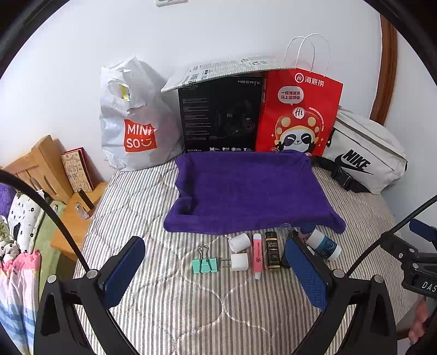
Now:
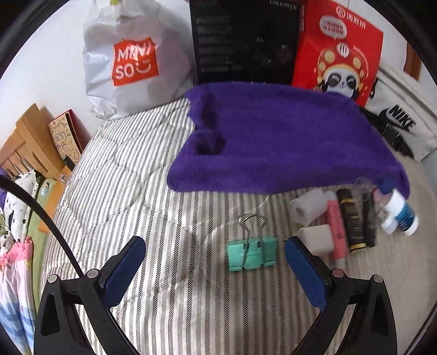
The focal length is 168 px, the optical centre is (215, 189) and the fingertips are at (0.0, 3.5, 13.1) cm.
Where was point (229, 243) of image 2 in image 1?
[193, 259]
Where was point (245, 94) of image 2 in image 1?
[218, 161]
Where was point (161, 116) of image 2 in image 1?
[159, 175]
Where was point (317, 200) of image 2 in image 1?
[244, 239]
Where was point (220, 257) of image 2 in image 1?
[189, 266]
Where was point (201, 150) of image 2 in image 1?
[183, 211]
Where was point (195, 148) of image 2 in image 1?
[179, 210]
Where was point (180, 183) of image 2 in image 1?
[170, 227]
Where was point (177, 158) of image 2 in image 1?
[169, 213]
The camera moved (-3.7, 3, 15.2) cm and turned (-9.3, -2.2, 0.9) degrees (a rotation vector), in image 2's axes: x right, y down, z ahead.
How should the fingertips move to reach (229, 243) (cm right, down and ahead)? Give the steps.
In image 1: (193, 259)
Lens distortion: too large to triangulate
Estimated depth ~ 14.0 cm
Right of the camera ~ 1.2 cm
Down from the camera ~ 4.7 cm
Offset = (right, down, depth) - fingertips = (1.2, 4.7, 14.0) - (0.0, 3.5, 13.1) = (1.2, 1.2, 0.9) cm
Between the fingers? maybe
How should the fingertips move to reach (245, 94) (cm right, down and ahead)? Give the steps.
In image 1: (218, 161)
Lens distortion: too large to triangulate
Estimated depth ~ 27.3 cm
Right of the camera ~ 5.6 cm
Down from the camera ~ -17.7 cm
Offset = (right, down, depth) - fingertips = (5.6, -17.7, 27.3) - (0.0, 3.5, 13.1) = (5.6, -21.2, 14.2) cm
Between the fingers? no
